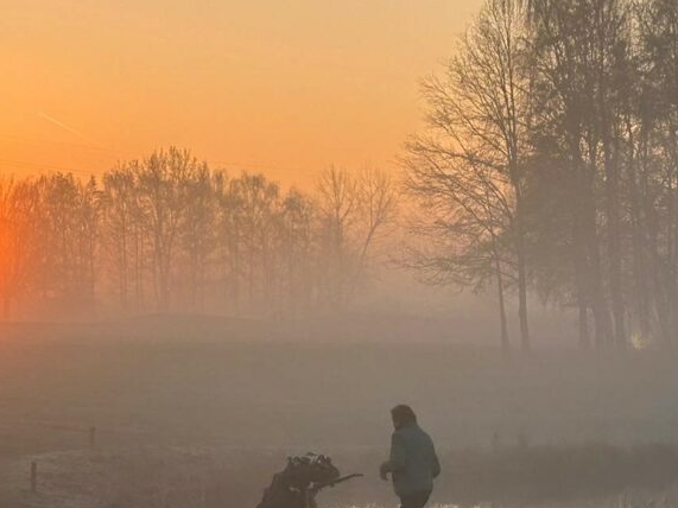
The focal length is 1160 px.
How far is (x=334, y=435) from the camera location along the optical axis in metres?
42.4

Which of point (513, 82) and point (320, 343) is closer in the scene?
point (513, 82)

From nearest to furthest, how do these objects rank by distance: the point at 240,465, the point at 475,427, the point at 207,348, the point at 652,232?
the point at 240,465 → the point at 475,427 → the point at 652,232 → the point at 207,348

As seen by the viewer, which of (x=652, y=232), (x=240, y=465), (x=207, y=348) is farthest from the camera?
(x=207, y=348)

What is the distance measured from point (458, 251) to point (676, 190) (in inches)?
439

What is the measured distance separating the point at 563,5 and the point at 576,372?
56.3 feet

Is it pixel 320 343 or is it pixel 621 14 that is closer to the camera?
pixel 621 14

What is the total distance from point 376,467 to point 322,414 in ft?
41.7

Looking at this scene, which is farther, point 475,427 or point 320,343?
point 320,343

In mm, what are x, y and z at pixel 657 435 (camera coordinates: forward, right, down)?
(43401, 11748, 6704)

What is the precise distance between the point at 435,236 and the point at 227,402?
557 inches

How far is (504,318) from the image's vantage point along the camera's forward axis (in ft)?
204

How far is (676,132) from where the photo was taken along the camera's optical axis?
51784 millimetres

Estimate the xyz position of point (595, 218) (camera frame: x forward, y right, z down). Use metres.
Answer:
(54.24, 11.78, -1.59)

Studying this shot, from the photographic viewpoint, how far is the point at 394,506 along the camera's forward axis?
31411mm

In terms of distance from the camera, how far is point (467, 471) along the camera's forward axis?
35.6 metres

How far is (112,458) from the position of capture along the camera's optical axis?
3160 cm

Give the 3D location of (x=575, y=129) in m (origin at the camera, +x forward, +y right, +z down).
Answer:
(51.78, 10.33, -5.42)

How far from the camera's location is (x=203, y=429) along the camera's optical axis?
4159 cm

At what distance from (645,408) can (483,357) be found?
1268 centimetres

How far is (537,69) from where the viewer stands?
53.0 meters

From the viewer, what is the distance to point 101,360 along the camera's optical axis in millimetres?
59040

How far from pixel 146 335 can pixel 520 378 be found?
31197 mm
